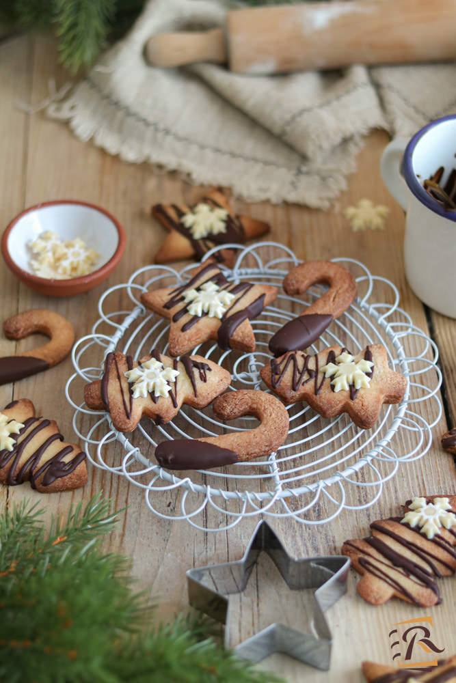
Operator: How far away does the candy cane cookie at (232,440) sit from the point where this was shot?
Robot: 0.567 meters or so.
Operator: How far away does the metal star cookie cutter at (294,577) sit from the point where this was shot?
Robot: 0.547 meters or so.
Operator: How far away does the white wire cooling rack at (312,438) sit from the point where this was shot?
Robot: 0.599 meters or so.
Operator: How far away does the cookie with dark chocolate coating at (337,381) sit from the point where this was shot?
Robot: 0.587 meters or so.
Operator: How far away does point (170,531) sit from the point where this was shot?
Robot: 0.573 meters or so.
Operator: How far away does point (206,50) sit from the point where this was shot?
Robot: 0.774 meters or so.
